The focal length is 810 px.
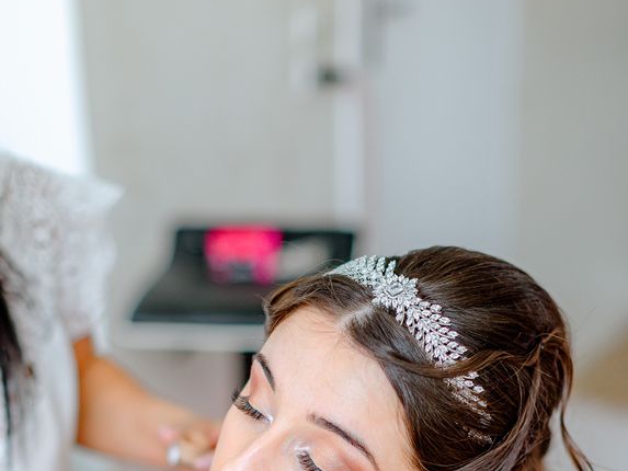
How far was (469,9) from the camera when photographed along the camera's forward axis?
2.56 m

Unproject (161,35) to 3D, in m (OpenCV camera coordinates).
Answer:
(-0.37, -0.49, 2.00)

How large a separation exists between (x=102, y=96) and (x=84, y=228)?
2.66 ft

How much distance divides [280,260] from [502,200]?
3.88 ft

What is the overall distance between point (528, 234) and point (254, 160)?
3.23 feet

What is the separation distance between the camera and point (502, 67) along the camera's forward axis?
253 centimetres

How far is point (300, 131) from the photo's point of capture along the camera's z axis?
2.28 metres

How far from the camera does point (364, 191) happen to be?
7.84 ft

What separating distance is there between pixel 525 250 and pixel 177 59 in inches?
51.1

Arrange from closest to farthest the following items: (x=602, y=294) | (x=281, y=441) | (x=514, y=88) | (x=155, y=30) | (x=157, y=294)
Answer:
(x=281, y=441)
(x=157, y=294)
(x=155, y=30)
(x=514, y=88)
(x=602, y=294)

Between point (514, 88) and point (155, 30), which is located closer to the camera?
point (155, 30)

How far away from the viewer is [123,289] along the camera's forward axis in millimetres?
2022

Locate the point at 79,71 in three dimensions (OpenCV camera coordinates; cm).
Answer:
(-52, -36, 179)

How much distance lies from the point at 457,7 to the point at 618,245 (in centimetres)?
114

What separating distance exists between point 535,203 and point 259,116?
0.99 m

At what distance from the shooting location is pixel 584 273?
2877mm

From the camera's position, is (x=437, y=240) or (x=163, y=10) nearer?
(x=163, y=10)

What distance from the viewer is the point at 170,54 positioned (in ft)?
6.61

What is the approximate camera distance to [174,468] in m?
1.04

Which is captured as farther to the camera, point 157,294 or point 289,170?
point 289,170

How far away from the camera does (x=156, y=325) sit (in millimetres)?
1521

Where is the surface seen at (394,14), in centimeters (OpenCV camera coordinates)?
(24, -67, 246)

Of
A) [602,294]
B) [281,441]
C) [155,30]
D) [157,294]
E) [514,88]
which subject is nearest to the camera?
[281,441]
